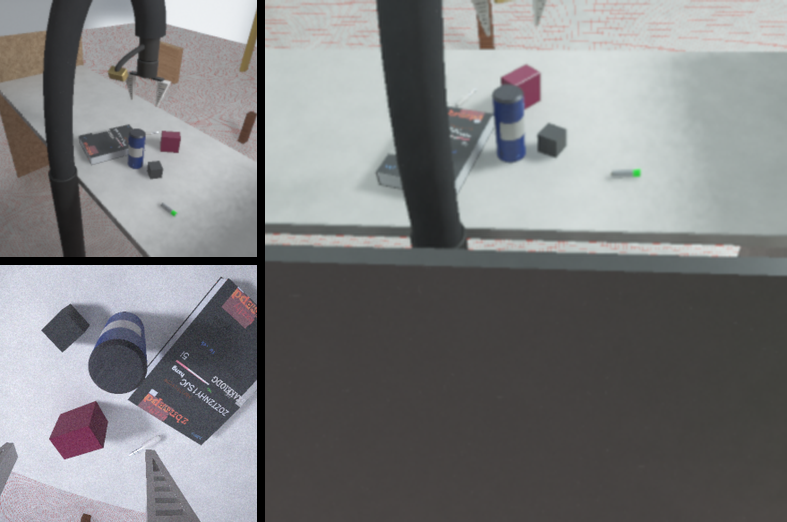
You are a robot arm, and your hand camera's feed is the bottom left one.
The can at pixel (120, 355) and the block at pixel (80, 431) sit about 6 inches from each other.
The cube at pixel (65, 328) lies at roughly 12 inches from the camera.
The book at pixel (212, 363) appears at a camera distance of 13 inches.
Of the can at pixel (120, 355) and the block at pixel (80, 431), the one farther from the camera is the block.
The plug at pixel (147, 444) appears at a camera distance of 17 inches.
